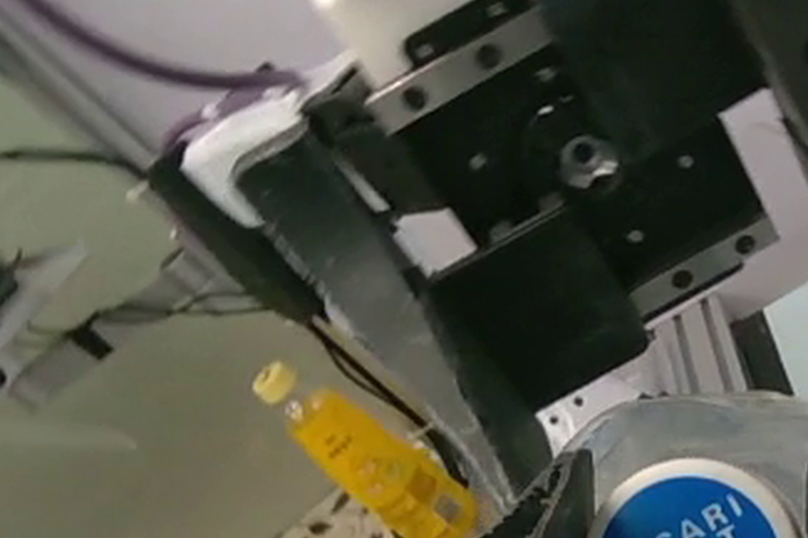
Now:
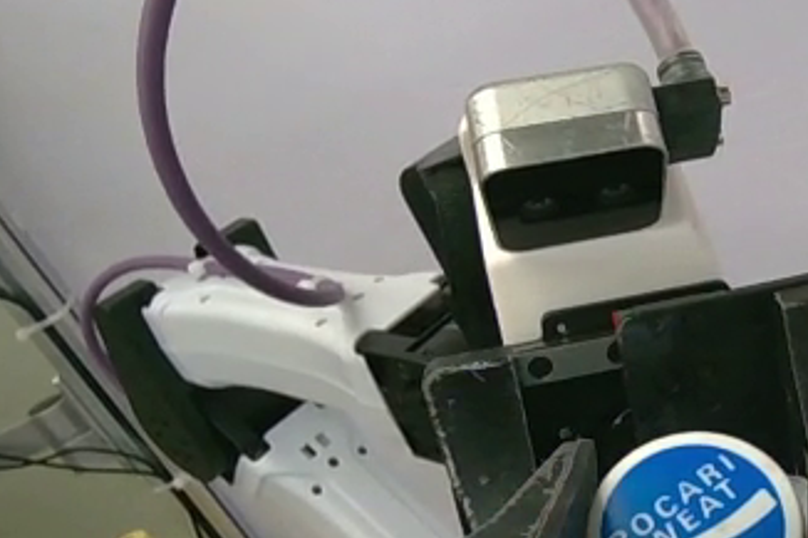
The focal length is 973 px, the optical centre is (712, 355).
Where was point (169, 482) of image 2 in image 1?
[289, 317]
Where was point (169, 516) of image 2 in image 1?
[303, 346]
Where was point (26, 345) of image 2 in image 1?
[137, 205]
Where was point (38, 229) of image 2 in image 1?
[117, 91]
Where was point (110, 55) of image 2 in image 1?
out of view
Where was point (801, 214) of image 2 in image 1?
out of view
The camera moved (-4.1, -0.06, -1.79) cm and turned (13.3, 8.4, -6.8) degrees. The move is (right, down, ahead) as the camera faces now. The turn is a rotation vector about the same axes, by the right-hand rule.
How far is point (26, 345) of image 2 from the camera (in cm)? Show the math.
Same point in image 1: (137, 205)
Lens distortion: too large to triangulate
Depth ≈ 70.9 cm
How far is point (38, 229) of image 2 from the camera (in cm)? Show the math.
Same point in image 1: (117, 91)
Lens distortion: too large to triangulate
Depth ≈ 69.0 cm
